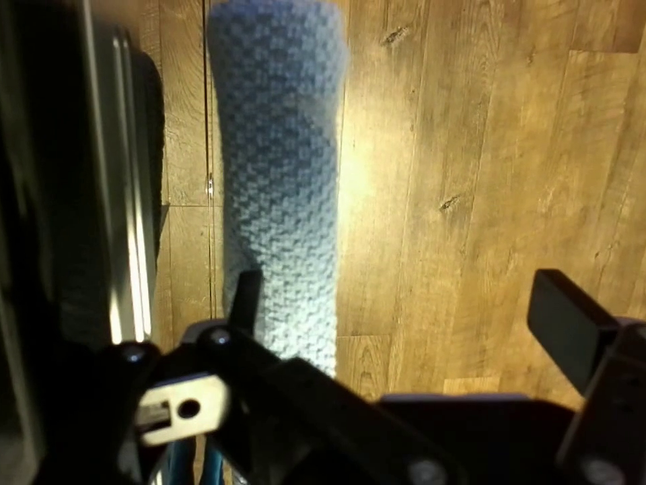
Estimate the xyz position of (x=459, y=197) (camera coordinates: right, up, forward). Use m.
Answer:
(0.289, 0.095, 1.059)

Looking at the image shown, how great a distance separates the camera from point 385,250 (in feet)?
3.527

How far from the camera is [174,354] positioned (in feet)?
0.382

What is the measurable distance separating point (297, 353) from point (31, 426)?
8.2 centimetres

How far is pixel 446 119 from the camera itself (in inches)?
39.23

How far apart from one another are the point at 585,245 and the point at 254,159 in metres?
1.188

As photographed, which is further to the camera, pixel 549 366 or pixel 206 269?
pixel 549 366

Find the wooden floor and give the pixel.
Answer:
[480,169]

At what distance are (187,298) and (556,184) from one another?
32.73 inches

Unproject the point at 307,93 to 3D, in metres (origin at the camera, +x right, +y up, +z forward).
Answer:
(-0.004, 0.041, 0.136)

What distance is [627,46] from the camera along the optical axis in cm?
100.5

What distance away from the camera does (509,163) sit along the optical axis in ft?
3.450

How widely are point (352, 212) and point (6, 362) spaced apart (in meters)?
0.948

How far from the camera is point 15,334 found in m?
0.099

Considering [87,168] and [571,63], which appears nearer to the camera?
[87,168]

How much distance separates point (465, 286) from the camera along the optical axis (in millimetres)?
1138

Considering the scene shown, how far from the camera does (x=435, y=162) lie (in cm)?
102.5
